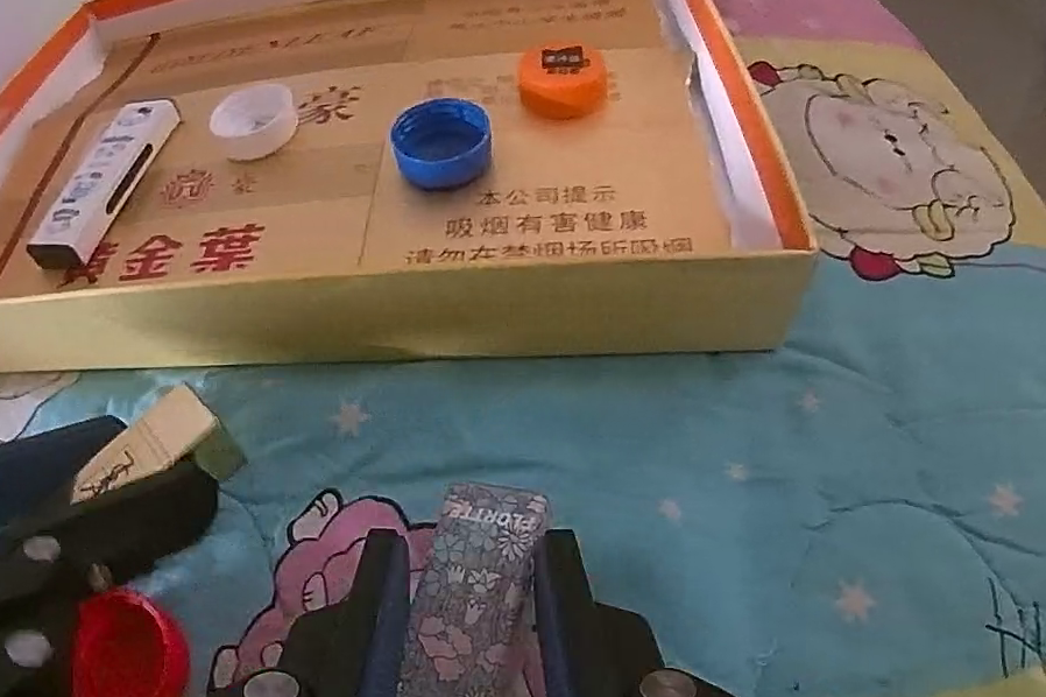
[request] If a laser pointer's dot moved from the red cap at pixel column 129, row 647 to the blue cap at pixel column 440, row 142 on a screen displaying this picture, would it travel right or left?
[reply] right
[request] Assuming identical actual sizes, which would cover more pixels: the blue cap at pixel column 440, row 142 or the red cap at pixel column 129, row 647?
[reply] the red cap
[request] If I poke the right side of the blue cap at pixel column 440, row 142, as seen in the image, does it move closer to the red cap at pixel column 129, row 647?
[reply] yes
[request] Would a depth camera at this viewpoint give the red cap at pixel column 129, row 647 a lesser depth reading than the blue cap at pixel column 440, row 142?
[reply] yes
